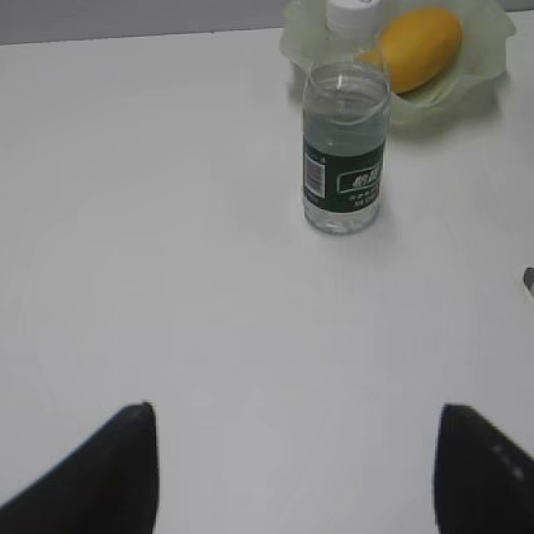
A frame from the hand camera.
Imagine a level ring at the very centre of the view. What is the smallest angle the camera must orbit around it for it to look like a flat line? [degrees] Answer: 49
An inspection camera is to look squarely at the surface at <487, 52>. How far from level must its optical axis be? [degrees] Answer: 35
